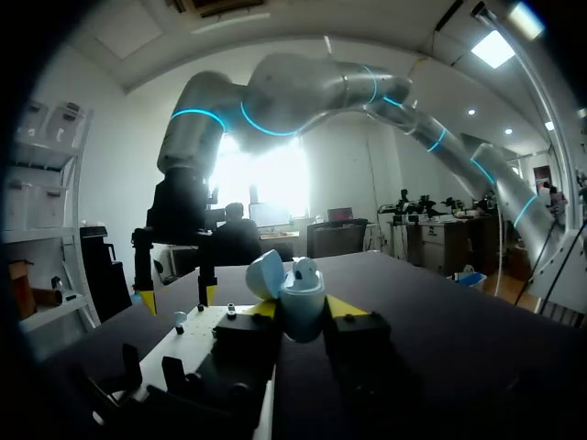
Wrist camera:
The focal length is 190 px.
1. how far is it the spot at pixel (323, 371) to the spot at pixel (192, 129)
A. 14.2 centimeters
B. 21.3 centimeters
C. 31.9 centimeters
C
2. If I drew a straight line from the spot at pixel (182, 345) to the spot at pixel (288, 340), how long would it be?
A. 8.4 centimeters
B. 23.0 centimeters
C. 5.1 centimeters
D. 13.9 centimeters
D
3. Depth reading at the spot at pixel (421, 237)?
A. 358.4 centimeters
B. 169.3 centimeters
B
4. Camera-to-spot at pixel (288, 340) range?
A. 94.7 centimeters
B. 20.8 centimeters
C. 44.4 centimeters
B
5. closest to cam between the spot at pixel (182, 345) and the spot at pixel (192, 129)?
A. the spot at pixel (182, 345)
B. the spot at pixel (192, 129)
A
6. From where this photo was taken, how far away is the spot at pixel (325, 211)?
A. 189.2 centimeters
B. 587.6 centimeters
C. 276.0 centimeters
D. 402.8 centimeters
C
